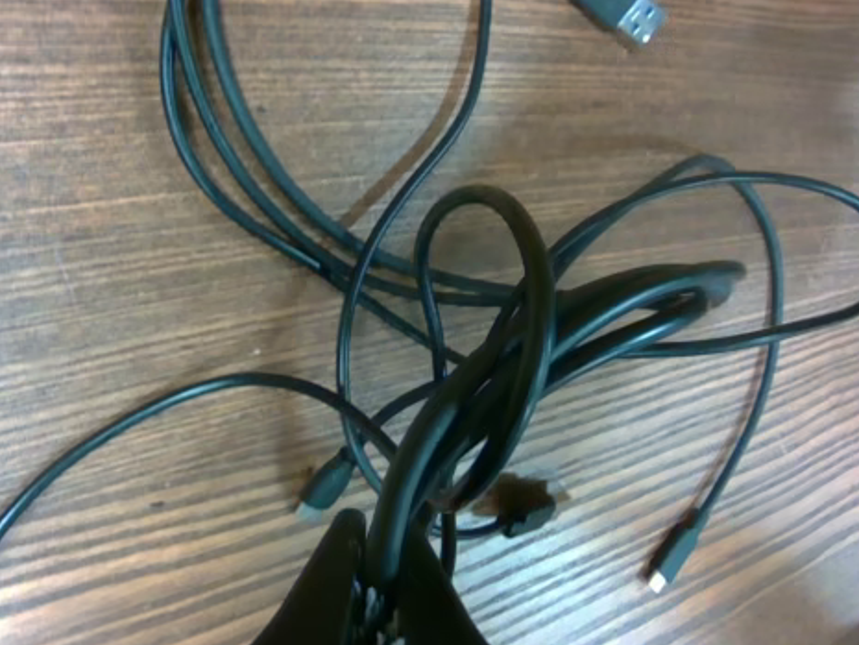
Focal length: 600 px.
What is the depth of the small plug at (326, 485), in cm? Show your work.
Real size ~ 2.3 cm
Endpoints: (300, 517), (350, 457)
Size in the image = sqrt((350 - 300)**2 + (517 - 457)**2) = 78 px
Depth = focal length * real size / size in the image = 600 * 2.3 / 78 = 17.7 cm
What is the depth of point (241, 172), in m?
0.153
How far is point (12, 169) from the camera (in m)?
0.133
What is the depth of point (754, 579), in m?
0.295
